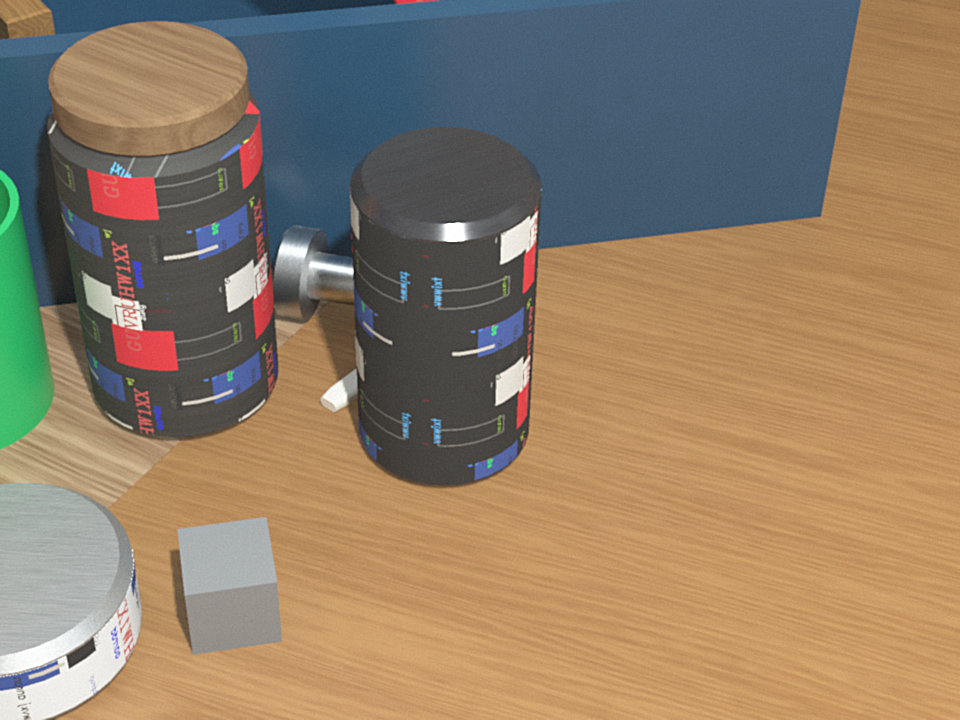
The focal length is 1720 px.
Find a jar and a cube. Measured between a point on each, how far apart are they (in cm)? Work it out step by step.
Jar: pixel (166, 225), depth ≈ 58.9 cm
Cube: pixel (230, 585), depth ≈ 56.6 cm
Offset across the image ≈ 12.3 cm
Depth offset = 58.9 - 56.6 = 2.3 cm
Straight-line distance = sqrt(offset across the image^2 + depth offset^2) = sqrt(12.3^2 + 2.3^2) = 12.5 cm
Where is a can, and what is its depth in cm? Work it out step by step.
Location: (444, 302)
Edges: (446, 127), (446, 485)
Size in the image = 485 - 127 = 358 px
Real size ≈ 13.3 cm
Distance from the camera = focal length * real size / size in the image = 1720 * 13.3 / 358 = 63.9 cm
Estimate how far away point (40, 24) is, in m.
0.86
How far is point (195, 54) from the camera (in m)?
0.60
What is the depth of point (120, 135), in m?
0.57
